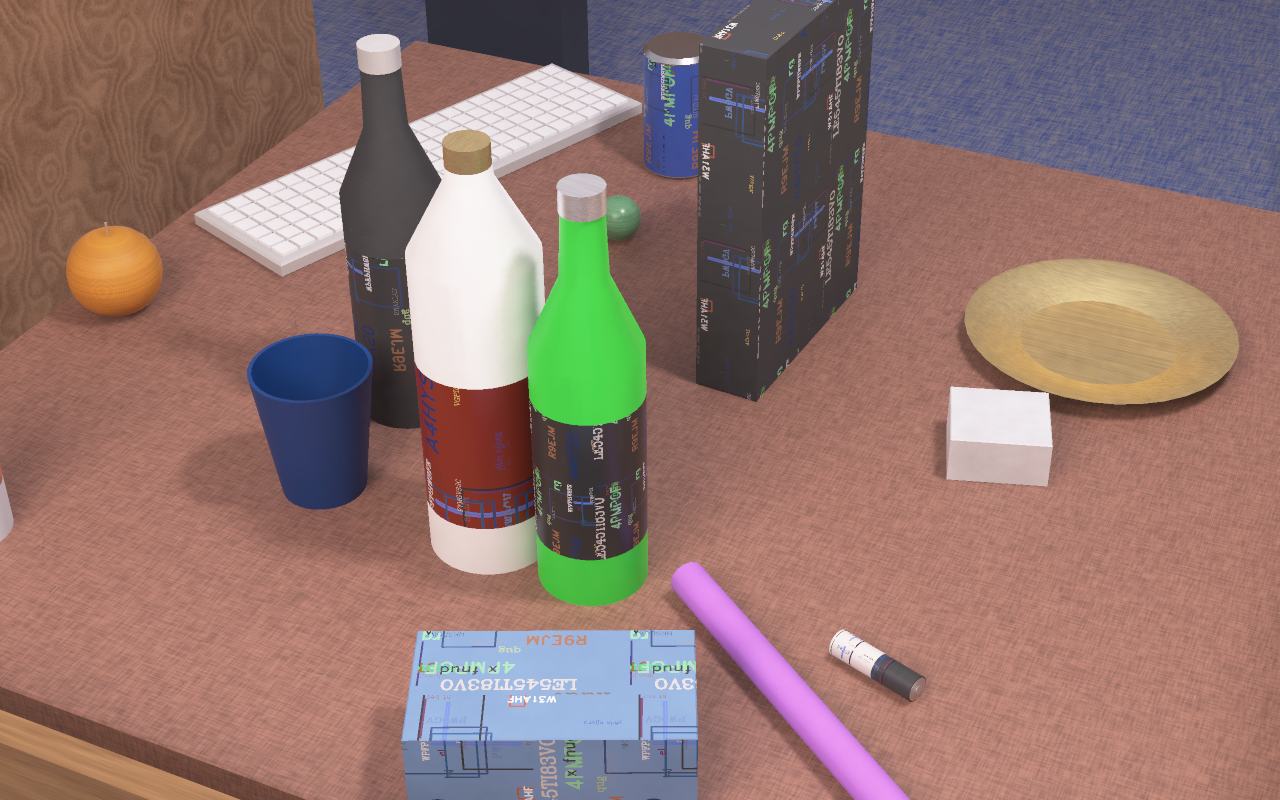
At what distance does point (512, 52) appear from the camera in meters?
3.475

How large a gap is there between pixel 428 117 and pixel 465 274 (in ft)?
2.309

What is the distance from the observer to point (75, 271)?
1577 millimetres

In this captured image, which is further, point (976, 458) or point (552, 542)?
point (976, 458)

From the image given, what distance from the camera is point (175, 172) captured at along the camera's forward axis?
1958 mm

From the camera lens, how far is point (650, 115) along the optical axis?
1774mm

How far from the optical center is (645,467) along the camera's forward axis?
1.279 meters

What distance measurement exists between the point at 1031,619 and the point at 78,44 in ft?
3.374

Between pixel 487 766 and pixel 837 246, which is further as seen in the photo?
pixel 837 246

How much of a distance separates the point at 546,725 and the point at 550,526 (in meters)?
0.189

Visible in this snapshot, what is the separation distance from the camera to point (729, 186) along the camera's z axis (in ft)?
4.629

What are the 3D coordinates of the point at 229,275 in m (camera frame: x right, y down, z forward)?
(-0.353, -0.107, 1.669)

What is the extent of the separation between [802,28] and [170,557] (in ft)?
1.907

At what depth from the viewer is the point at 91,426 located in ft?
4.880

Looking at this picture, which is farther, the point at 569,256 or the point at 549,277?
the point at 549,277

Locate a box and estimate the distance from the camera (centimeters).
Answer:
[778, 183], 142.1 centimeters

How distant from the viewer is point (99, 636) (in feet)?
4.233

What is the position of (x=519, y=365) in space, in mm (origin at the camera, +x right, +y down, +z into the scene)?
(-78, -22, 1252)
